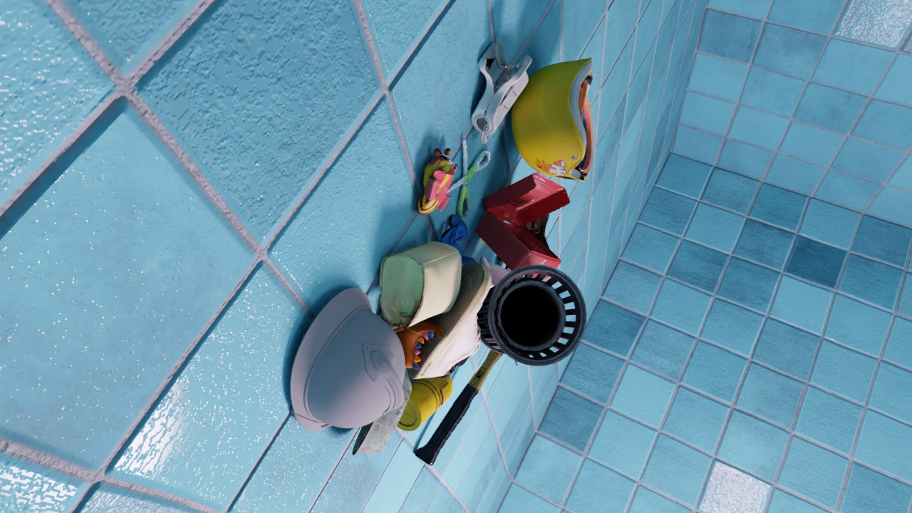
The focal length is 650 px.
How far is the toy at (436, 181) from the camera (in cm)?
95.6
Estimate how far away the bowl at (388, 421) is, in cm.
103.4
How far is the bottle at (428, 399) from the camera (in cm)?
124.0
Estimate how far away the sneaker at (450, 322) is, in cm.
107.7
